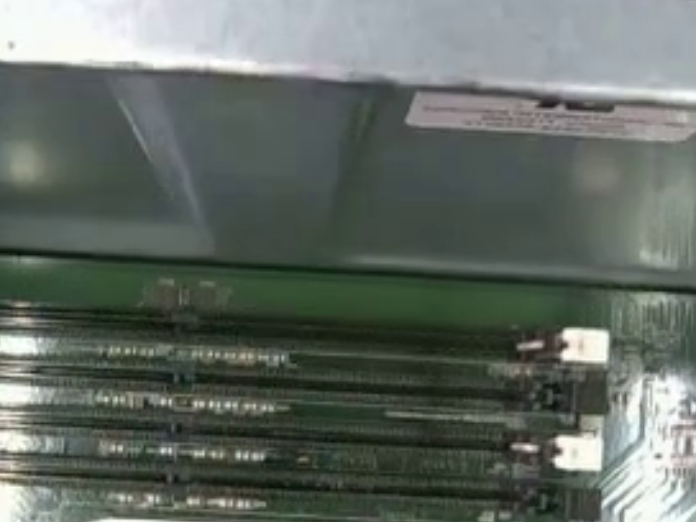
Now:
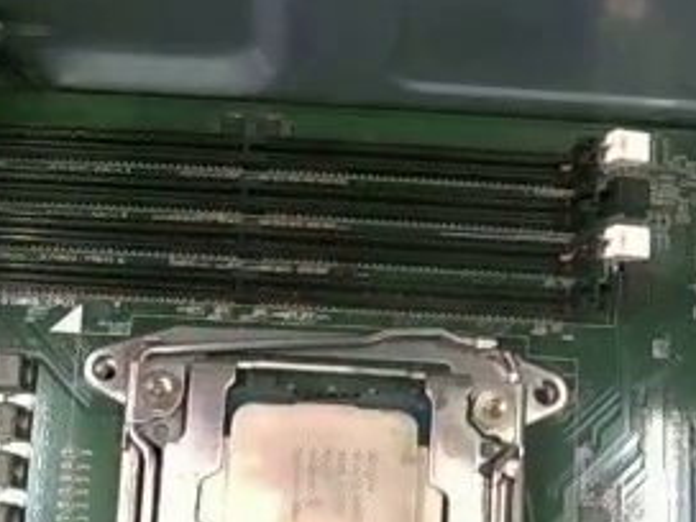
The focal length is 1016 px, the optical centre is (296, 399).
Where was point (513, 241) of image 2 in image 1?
[462, 424]
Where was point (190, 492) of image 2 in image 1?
out of view
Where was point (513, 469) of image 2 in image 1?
out of view
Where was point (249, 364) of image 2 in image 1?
out of view
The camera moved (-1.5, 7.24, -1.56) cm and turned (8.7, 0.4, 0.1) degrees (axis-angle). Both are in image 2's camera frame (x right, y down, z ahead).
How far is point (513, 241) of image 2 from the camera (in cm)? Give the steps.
Same point in image 1: (462, 424)
Lens distortion: small
Corrected for the turn = (462, 424) rotated by (-8.7, -0.4, -0.1) degrees = (457, 580)
Parallax in y = 580 - 241 = 339 px
Pixels from centre = 580 - 399 = 181 px
Depth = (focal length * move down - pixels from centre * move ahead) / parallax = (1016 * 7.24 - 181 * (-1.56)) / 339 = (7355.84 - (-282.36)) / 339 = 7638.2 / 339 = 22.5 cm
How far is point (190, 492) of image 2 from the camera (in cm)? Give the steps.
Same point in image 1: out of view, so can't triangulate
Estimated depth ~ 21.0 cm
